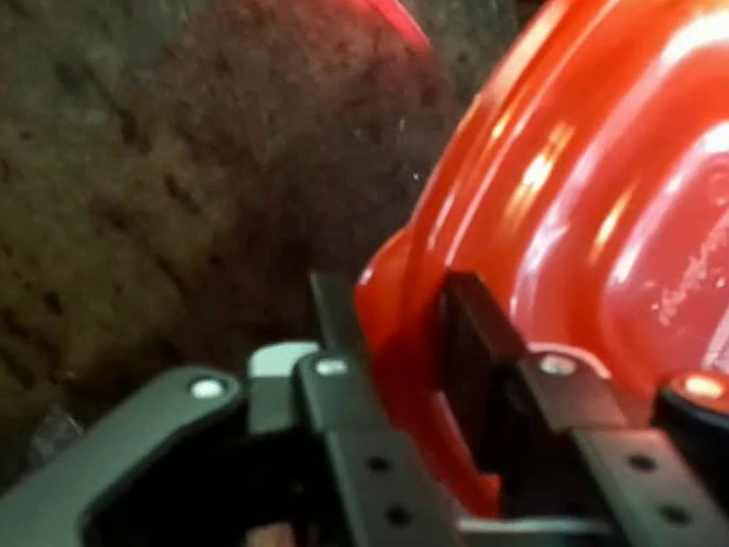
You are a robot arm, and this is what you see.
Which is at a greater distance from the camera, pixel (398,344) or pixel (34,451)?
Answer: Pixel (34,451).
depth of pixel (479,479)
[centimetres]
Answer: 16.8 centimetres.
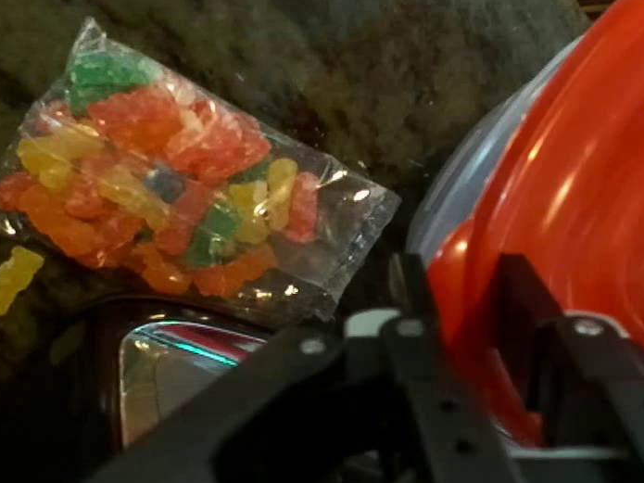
Which is at a greater distance from the camera, pixel (56,353) or pixel (579,364)?
Answer: Pixel (56,353).
depth of pixel (421,396)
[centimetres]
Answer: 9.9 centimetres.
